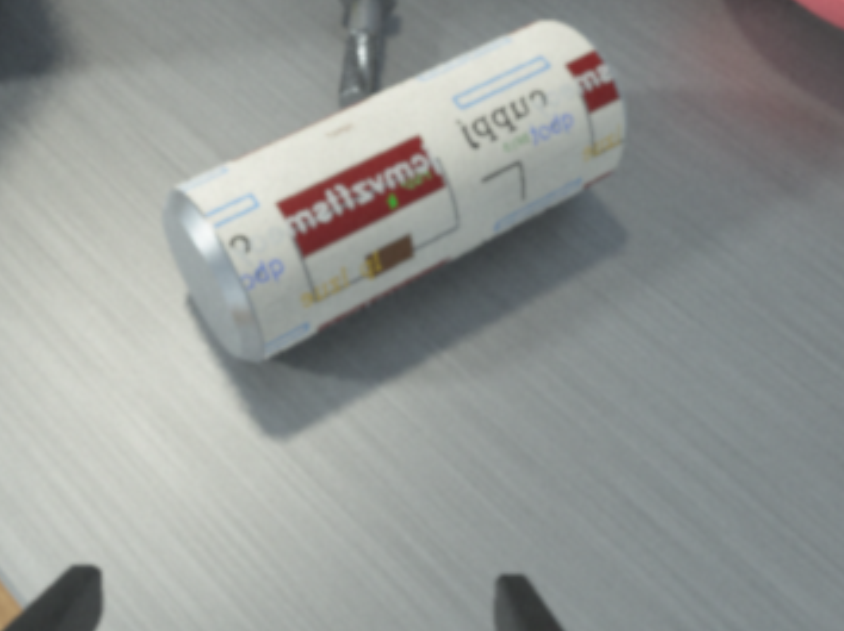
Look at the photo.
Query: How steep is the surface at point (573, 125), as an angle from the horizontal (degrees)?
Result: 44 deg
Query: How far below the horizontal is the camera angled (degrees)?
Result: 60 deg
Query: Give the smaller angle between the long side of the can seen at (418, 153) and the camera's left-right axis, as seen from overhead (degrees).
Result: 35 deg
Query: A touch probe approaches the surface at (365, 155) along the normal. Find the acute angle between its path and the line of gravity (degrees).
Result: 5 deg
